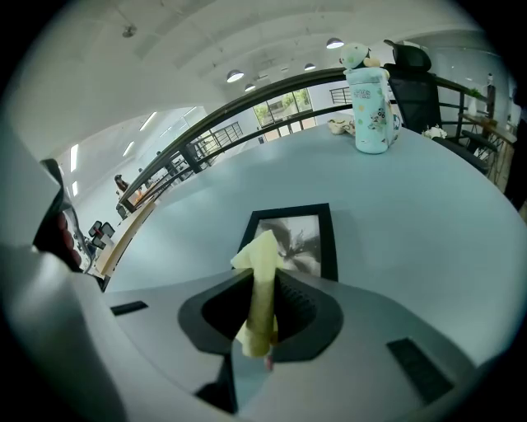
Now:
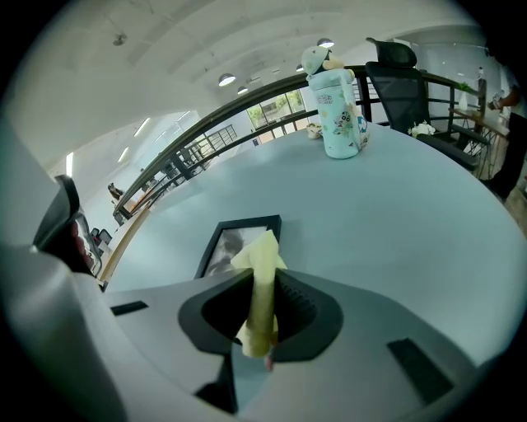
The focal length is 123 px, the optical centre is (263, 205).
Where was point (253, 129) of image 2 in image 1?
[259, 127]
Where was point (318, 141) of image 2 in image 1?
[343, 136]
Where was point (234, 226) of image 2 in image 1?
[273, 215]
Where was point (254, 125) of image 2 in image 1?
[260, 123]
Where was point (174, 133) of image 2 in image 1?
[180, 129]
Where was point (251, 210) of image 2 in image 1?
[289, 200]
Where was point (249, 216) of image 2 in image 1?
[288, 205]
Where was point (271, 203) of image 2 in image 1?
[311, 192]
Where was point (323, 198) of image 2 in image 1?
[366, 188]
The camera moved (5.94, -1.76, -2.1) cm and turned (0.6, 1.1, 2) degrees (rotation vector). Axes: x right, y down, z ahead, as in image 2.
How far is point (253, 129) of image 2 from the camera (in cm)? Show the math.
In image 1: (259, 127)
Lens distortion: too large to triangulate
Estimated depth ~ 582.5 cm
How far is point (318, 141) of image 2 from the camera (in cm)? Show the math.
In image 1: (343, 136)
Lens distortion: too large to triangulate
Estimated depth ~ 33.8 cm
